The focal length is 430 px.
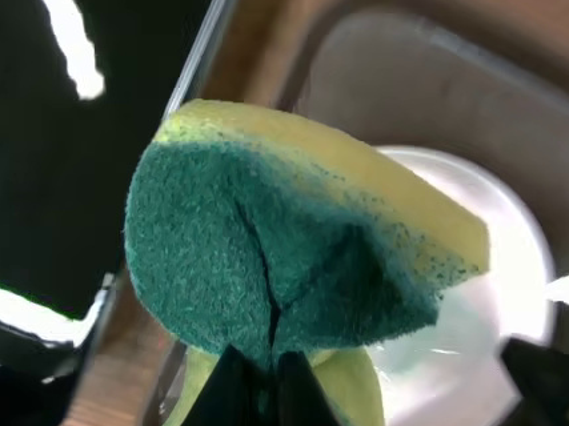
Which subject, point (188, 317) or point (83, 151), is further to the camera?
point (83, 151)

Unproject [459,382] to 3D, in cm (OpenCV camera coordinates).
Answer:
(10.2, 10.0, 25.7)

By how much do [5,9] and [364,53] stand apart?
0.167m

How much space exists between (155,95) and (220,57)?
36 millimetres

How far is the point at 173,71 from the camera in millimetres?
202

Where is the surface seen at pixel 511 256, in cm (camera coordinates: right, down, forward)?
(12.1, 2.3, 23.5)

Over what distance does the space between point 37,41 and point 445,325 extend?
256 millimetres

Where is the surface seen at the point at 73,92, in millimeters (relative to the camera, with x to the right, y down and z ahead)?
(-100, -57, 200)

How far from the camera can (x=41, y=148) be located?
20.4cm

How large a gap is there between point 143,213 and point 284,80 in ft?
0.474

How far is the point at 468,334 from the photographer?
25.2 cm

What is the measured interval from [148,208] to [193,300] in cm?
2.1

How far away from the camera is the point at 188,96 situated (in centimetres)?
20.5

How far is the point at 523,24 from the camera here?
0.717 feet

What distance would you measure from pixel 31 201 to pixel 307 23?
0.528 feet

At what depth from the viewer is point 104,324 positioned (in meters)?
0.227

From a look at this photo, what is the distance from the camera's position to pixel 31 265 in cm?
21.6

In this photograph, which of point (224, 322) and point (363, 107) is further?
point (363, 107)

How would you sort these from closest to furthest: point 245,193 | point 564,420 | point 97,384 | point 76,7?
point 245,193 < point 76,7 < point 564,420 < point 97,384

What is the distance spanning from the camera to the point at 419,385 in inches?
9.98

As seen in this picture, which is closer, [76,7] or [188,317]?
[188,317]

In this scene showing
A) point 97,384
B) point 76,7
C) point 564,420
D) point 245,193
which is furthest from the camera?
point 97,384

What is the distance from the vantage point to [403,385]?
0.253 m
